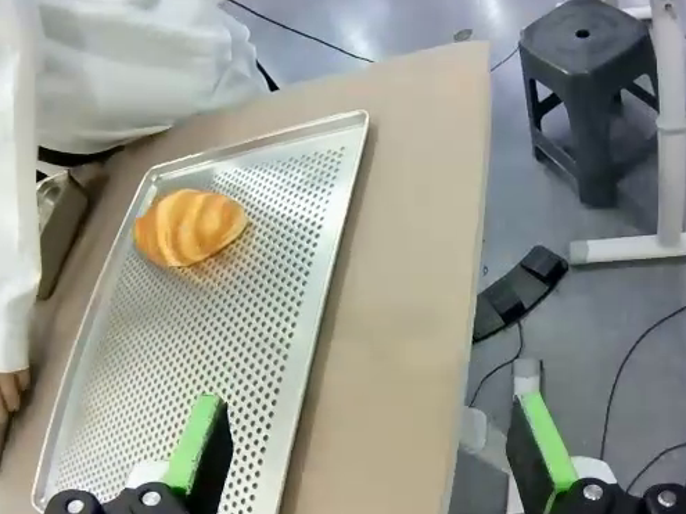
The estimated depth of the spot at <599, 419> from the camera is 982mm.
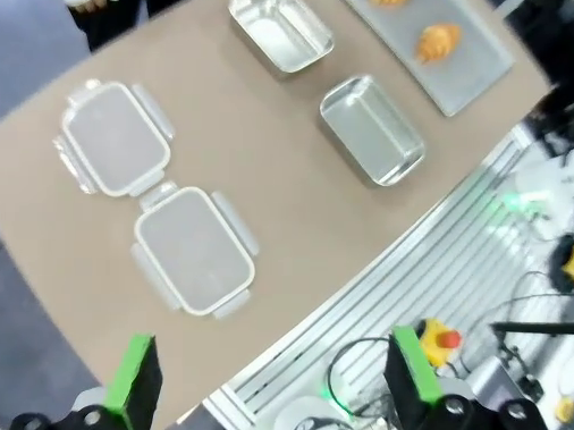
The estimated depth of the spot at <285, 220> from the camera is 677mm.
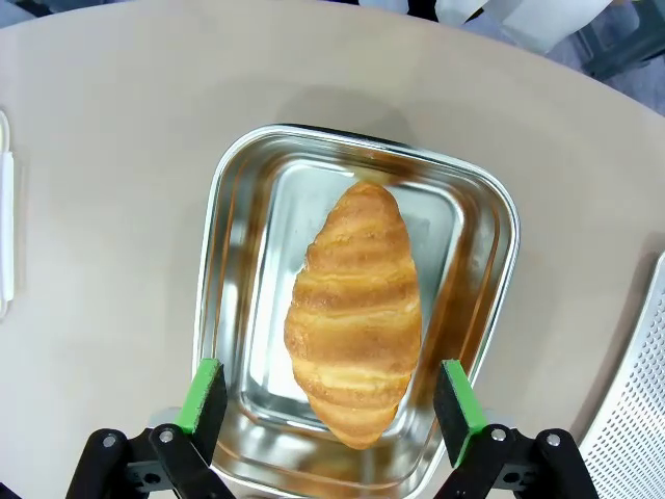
The estimated depth of the spot at <570, 238> from the camera is 189mm.
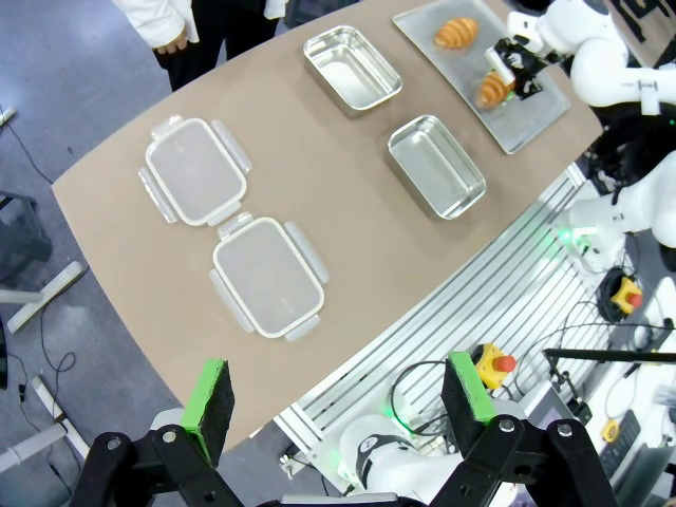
The estimated depth of the spot at <158, 326> from the camera is 600mm.
